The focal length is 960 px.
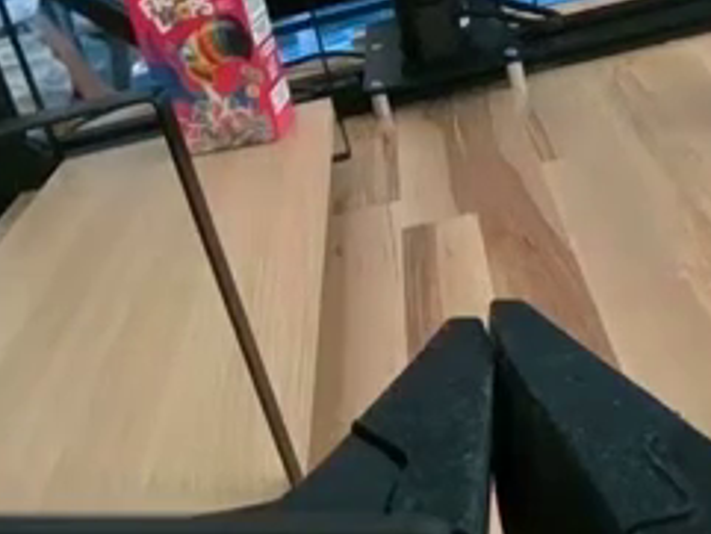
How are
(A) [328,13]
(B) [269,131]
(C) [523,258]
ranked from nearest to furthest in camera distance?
(C) [523,258], (B) [269,131], (A) [328,13]

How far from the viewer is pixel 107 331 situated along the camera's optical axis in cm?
45.1

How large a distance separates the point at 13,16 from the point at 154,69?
246 mm

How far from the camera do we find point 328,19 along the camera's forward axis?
1112 millimetres

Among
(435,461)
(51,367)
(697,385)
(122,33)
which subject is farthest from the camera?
(122,33)

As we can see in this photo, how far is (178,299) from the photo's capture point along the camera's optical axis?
18.11 inches

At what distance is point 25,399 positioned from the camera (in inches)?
16.37

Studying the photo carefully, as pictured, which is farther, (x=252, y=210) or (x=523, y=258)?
(x=252, y=210)

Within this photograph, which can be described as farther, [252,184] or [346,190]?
[346,190]

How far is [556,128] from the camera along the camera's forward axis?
2.078ft

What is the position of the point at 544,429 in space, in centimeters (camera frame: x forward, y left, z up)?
(7.7, -1.5, -1.3)

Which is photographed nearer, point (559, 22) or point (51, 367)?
point (51, 367)

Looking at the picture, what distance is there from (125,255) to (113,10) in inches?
11.20

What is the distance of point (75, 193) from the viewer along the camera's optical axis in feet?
2.070

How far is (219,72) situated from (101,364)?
23.1cm

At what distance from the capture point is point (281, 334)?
0.418 meters

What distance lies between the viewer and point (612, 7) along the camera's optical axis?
0.785m

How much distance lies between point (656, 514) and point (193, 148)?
577 millimetres

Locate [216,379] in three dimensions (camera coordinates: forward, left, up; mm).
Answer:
(393, 55, -44)

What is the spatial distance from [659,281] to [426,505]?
401mm

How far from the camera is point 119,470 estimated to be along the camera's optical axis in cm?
35.3

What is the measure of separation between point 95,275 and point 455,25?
36.6 centimetres

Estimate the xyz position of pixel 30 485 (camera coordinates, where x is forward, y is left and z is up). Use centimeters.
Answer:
(35.7, 11.6, -7.8)
